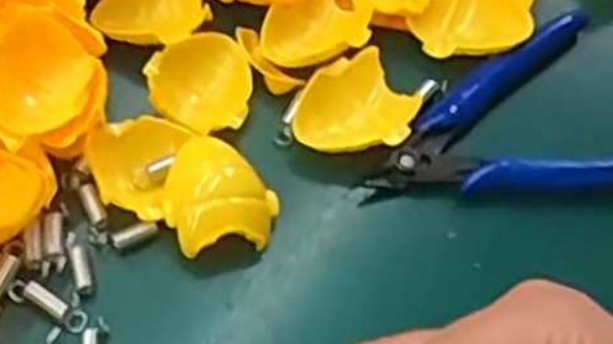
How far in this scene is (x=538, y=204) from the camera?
0.350 metres

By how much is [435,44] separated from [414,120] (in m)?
0.039

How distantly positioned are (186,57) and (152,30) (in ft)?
0.060

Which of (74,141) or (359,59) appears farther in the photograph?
(359,59)

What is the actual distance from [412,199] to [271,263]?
2.20 inches

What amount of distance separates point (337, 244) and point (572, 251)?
0.272 ft

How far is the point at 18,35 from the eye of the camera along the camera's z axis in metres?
0.321

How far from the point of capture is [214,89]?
0.360m

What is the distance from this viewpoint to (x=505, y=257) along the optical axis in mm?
342

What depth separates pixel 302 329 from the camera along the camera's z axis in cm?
32.0

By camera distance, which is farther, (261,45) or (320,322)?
(261,45)

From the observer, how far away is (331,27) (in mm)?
382

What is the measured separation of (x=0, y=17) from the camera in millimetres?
316

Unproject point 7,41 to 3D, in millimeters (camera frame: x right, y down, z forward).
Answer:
(-102, -44, 318)

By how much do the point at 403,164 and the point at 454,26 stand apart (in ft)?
0.223

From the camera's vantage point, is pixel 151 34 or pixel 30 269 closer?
pixel 30 269

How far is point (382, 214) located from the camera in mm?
343

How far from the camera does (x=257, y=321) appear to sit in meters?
0.318

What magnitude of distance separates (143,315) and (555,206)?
15.1 centimetres

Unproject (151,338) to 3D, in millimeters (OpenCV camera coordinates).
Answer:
(-51, 55, 311)

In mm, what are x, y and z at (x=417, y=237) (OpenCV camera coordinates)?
(39, 23, 341)
